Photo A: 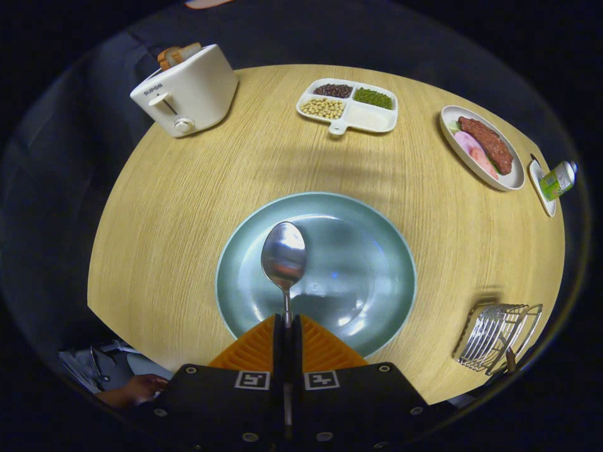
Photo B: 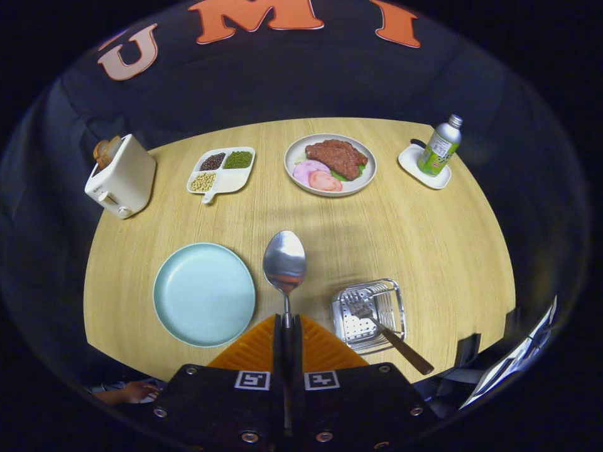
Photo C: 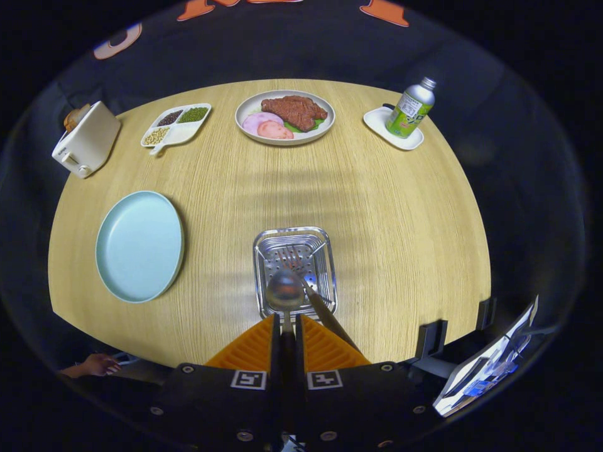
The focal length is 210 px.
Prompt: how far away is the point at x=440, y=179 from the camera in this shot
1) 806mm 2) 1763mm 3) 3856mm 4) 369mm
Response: 4

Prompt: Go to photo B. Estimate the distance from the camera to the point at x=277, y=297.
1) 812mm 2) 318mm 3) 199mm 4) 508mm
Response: 2

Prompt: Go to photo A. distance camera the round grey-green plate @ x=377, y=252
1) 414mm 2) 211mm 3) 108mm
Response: 2

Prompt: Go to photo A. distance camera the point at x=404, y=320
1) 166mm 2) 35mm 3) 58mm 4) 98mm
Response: 1

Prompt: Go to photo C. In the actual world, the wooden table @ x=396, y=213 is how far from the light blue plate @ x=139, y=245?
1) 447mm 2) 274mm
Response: 1

